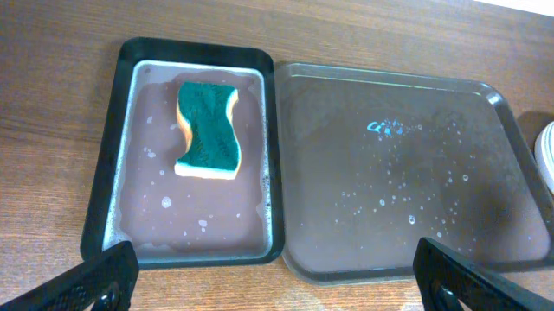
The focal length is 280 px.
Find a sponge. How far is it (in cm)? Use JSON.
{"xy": [206, 100], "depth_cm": 33.5}
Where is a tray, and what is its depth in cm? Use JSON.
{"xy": [409, 168], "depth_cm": 39.7}
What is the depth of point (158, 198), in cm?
30.6
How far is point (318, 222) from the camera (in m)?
0.338
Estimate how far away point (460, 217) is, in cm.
38.2
